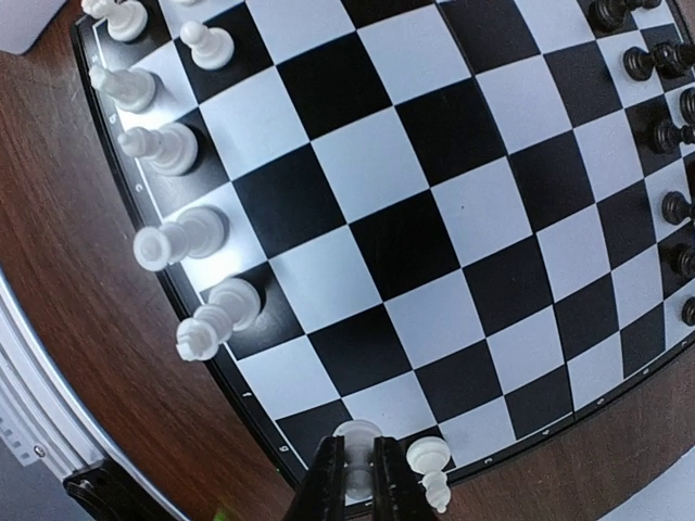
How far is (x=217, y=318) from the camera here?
0.11 metres

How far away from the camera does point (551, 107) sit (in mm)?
119

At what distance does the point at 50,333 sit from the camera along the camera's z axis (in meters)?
0.16

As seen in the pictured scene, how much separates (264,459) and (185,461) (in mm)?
49

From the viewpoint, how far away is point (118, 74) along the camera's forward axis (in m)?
0.10

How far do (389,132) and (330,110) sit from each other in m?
0.02

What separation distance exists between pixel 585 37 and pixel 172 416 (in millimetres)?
264

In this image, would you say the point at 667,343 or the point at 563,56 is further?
the point at 667,343

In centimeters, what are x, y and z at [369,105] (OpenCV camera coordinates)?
(0.6, -5.2, 12.0)

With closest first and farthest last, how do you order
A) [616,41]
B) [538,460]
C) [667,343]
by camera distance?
[616,41]
[667,343]
[538,460]

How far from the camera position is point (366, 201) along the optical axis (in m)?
0.13

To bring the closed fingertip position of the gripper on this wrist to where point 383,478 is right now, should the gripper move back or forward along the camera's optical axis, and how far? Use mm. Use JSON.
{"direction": "back", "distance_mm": 20}

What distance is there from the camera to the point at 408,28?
114 millimetres

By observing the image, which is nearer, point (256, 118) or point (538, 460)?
point (256, 118)

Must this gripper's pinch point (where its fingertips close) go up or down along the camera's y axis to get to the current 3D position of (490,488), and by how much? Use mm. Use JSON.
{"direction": "down", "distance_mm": 81}

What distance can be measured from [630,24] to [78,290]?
293mm

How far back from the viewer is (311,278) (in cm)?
13.2

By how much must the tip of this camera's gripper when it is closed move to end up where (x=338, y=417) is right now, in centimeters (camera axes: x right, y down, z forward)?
(-0.8, 1.2, 5.3)

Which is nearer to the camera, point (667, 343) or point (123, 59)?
point (123, 59)

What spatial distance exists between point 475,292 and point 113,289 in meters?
0.16

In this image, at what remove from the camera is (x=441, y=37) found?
0.376ft

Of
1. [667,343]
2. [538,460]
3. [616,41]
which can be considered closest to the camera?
[616,41]

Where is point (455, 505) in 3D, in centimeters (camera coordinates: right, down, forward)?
(6.1, 14.7, 17.9)

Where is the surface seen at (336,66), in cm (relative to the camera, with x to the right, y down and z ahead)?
(-0.6, -6.7, 11.7)

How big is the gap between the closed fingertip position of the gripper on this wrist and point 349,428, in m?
0.008

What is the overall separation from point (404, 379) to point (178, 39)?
0.16 metres

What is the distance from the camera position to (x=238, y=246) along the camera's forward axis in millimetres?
129
